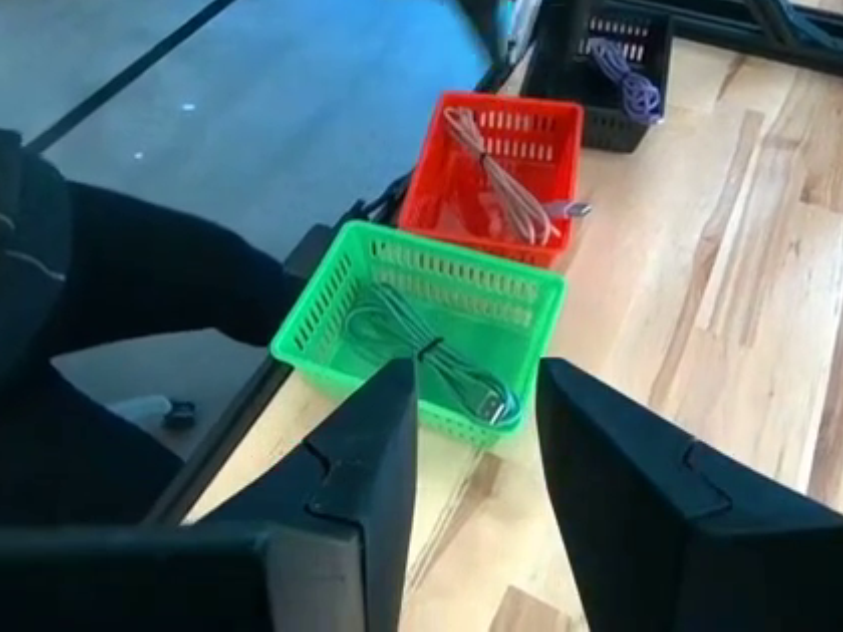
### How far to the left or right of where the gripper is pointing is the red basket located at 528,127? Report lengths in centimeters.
Roughly 7.2 centimeters to the right for the red basket located at 528,127.

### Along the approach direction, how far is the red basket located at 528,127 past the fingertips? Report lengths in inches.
Roughly 17.0 inches.

